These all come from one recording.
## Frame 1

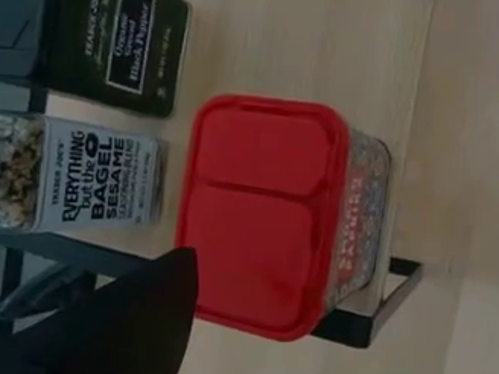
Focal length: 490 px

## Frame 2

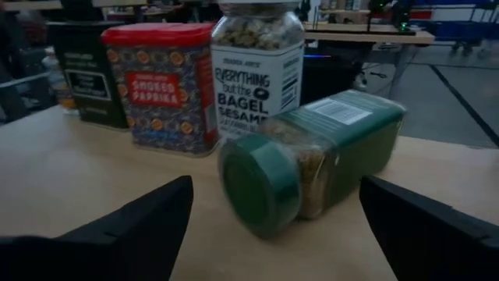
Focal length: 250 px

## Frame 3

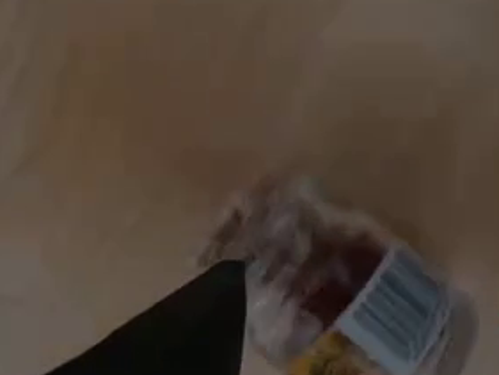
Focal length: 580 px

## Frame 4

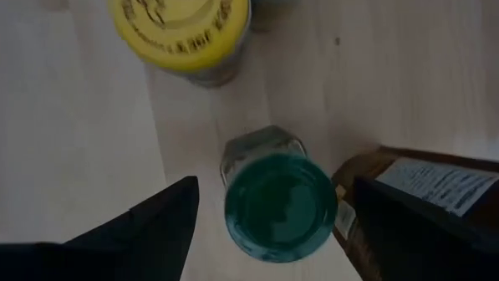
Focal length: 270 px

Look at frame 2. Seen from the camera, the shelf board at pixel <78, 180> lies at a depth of 158 millimetres.
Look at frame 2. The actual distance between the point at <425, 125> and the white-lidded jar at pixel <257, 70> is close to 2549 millimetres.
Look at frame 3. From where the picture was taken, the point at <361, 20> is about 141 millimetres away.
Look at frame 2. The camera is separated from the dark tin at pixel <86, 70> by 194 millimetres.
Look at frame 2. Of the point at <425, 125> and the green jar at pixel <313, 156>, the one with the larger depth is the point at <425, 125>.
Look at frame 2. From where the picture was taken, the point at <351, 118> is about 130 millimetres away.
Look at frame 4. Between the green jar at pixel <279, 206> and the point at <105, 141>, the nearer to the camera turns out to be the green jar at pixel <279, 206>.
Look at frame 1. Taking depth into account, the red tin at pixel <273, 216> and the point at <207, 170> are 24 millimetres apart.
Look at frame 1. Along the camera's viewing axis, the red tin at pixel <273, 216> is 134 millimetres out.
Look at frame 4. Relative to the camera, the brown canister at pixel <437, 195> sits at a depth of 122 millimetres.
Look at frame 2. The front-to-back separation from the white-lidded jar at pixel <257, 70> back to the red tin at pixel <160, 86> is 30 millimetres.
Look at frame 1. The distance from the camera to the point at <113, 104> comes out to 212 millimetres.
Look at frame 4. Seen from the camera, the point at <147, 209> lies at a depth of 73 millimetres.
